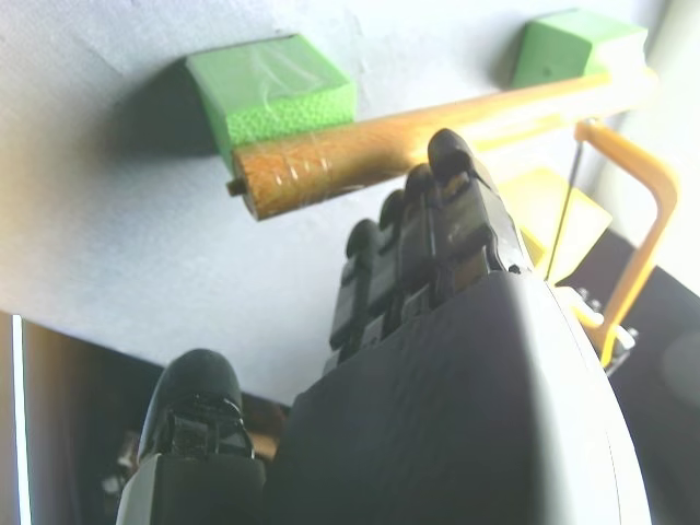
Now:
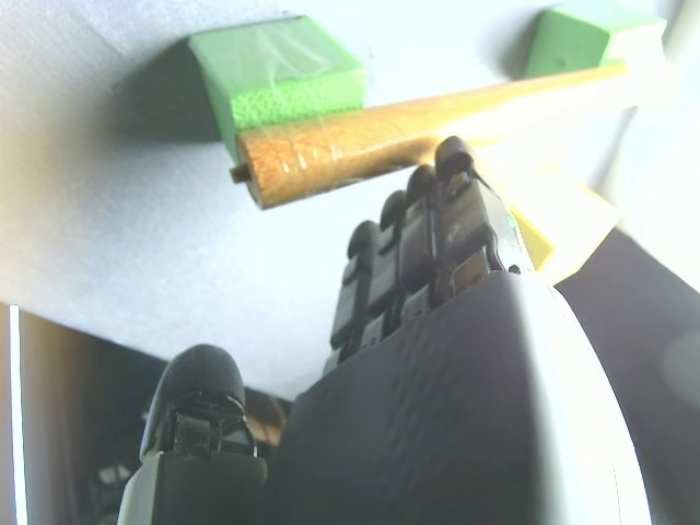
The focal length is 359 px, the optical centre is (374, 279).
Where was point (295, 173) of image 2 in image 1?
[288, 186]
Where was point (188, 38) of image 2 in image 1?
[185, 59]
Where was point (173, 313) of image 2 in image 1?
[174, 321]
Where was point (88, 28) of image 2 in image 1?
[89, 51]
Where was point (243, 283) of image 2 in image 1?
[242, 291]
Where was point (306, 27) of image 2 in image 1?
[298, 46]
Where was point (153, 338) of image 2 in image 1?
[155, 346]
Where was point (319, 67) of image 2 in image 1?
[311, 84]
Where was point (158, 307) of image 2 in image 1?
[159, 316]
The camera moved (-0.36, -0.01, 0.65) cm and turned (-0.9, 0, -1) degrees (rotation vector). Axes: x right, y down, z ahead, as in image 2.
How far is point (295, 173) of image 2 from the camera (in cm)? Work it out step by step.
Same point in image 1: (288, 186)
Lens distortion: small
With the camera's turn undone = (288, 186) rotated by (0.9, 0, 1) degrees = (289, 178)
Parallax in x = 289 − 295 = -6 px, too small to triangulate
Estimated depth ≈ 13.2 cm
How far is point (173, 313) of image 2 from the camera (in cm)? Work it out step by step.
Same point in image 1: (174, 321)
Lens distortion: small
With the camera's turn undone = (174, 321) rotated by (0.9, 0, 1) degrees = (174, 312)
Parallax in x = 174 − 173 = 1 px, too small to triangulate
Estimated depth ≈ 26.9 cm
